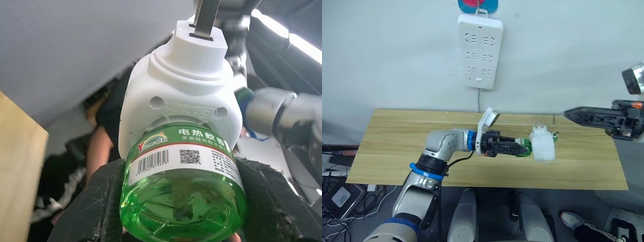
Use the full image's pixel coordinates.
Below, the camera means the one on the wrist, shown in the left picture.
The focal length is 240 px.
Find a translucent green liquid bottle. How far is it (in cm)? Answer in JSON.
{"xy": [182, 193], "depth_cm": 7.4}
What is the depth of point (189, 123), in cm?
8.5
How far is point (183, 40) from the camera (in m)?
0.084
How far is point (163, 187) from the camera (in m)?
0.072
